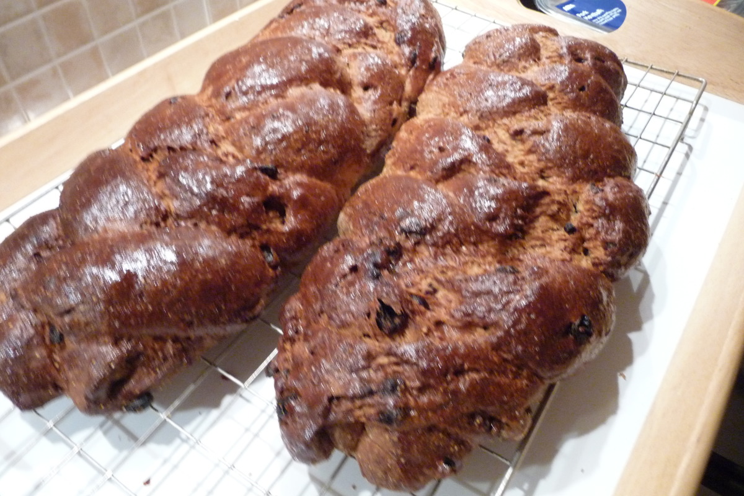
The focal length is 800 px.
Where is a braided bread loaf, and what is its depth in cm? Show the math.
Position in the image: (465, 263)
Endpoints: (317, 460), (603, 48)
Span in the image = √((603 - 317)² + (460 - 48)²) = 502 px
True span ≈ 28.0 cm
Depth = focal length · true span / span in the image = 800 · 28.0 / 502 = 44.6 cm
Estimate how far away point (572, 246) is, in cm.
46.6
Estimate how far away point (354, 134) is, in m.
0.50
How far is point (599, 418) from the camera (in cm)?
47.2
